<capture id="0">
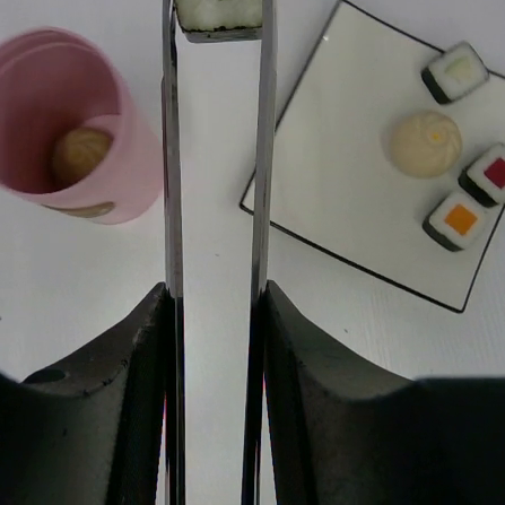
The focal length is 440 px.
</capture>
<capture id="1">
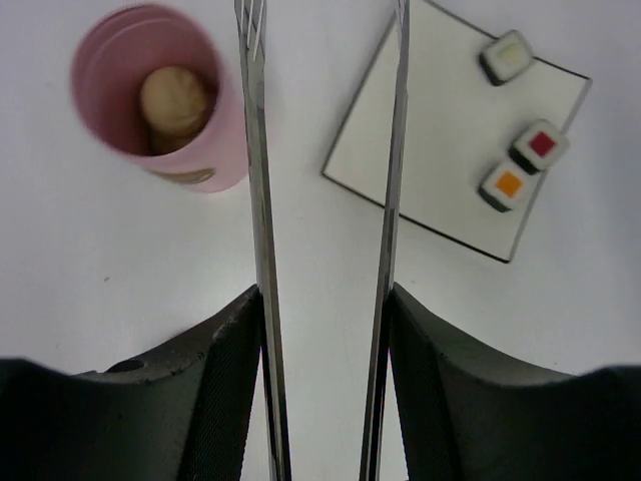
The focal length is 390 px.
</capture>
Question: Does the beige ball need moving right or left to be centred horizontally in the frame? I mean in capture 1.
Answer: right

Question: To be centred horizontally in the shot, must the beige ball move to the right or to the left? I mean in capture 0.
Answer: left

